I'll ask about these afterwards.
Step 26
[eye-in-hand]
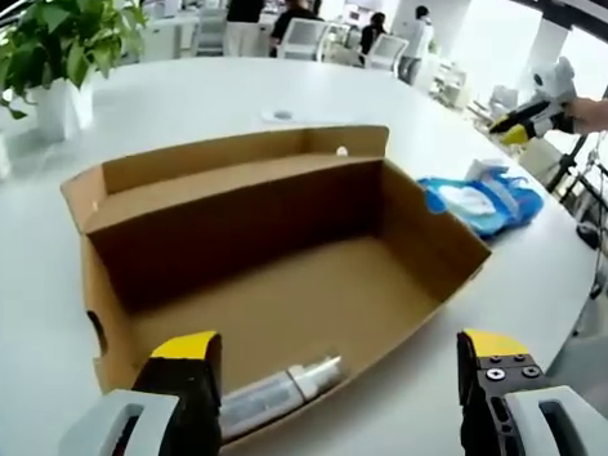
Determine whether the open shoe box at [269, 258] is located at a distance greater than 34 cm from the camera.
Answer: No
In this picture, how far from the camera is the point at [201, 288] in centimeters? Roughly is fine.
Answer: 23
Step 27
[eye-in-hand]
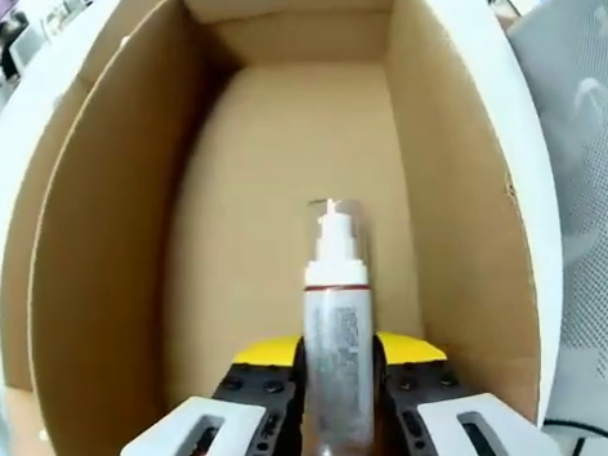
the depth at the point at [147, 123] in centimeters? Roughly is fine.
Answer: 13
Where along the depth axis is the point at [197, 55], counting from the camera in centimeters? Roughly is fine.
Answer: 17
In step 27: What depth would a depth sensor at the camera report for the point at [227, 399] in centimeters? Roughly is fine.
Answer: 7
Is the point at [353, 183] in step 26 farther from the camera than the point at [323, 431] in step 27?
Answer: Yes
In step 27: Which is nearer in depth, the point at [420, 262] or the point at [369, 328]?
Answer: point at [369, 328]
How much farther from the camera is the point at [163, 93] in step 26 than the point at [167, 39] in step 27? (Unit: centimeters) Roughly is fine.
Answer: 41
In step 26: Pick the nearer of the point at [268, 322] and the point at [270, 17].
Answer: point at [268, 322]
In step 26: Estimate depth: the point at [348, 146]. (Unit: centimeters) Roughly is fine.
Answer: 33
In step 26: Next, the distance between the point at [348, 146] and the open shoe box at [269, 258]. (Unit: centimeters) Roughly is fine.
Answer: 17
